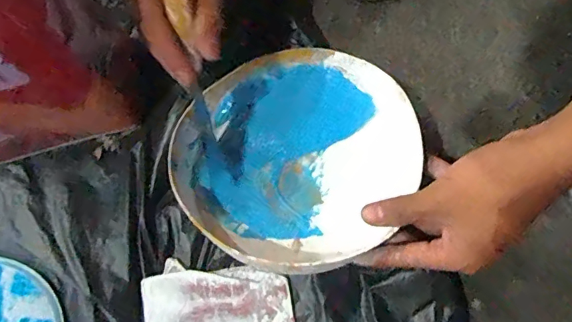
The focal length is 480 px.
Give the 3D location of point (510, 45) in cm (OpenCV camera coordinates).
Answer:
(22.6, -11.7, 48.4)

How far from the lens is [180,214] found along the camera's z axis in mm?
439

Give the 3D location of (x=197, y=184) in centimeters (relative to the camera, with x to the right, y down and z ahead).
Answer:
(-7.8, 2.0, 42.3)

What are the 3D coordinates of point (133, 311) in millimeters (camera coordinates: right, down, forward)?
(-134, 132, 419)

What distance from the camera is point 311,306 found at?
0.423m

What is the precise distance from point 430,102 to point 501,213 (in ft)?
0.657

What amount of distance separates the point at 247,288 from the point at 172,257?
0.073 m

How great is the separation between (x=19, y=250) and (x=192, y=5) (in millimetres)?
276

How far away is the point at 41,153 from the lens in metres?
0.457

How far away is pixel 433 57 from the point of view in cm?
48.1

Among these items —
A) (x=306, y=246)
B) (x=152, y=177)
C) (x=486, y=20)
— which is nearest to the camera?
(x=306, y=246)

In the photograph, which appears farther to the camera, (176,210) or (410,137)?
(176,210)

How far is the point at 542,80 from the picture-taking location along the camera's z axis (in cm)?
47.4

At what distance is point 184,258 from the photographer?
433 millimetres

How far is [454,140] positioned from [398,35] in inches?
4.70

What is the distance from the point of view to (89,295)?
41.6cm

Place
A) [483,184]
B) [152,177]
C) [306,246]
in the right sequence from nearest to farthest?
[483,184]
[306,246]
[152,177]

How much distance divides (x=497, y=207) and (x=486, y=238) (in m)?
0.022

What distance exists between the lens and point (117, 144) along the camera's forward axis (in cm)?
45.7

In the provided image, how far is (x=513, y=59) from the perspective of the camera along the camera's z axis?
482mm

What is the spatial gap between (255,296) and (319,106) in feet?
0.594

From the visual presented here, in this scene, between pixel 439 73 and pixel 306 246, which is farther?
pixel 439 73

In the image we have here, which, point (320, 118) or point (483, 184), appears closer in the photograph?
point (483, 184)
